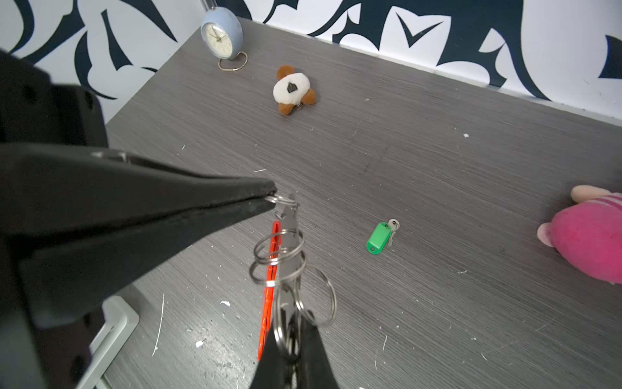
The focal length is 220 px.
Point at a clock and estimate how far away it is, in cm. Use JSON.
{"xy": [221, 34], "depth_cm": 46.5}
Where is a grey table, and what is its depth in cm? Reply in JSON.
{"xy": [437, 151], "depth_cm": 36.3}
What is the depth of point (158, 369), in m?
0.312
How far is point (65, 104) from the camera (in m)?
0.091
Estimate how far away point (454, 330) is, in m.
0.270
